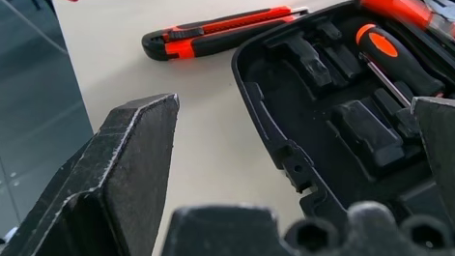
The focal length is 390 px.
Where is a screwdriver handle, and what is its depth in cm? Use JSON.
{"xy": [382, 48], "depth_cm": 27.3}
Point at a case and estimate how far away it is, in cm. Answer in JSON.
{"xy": [347, 146], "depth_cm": 23.9}
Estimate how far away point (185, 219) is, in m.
0.052
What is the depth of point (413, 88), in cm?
25.0
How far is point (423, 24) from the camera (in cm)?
27.9
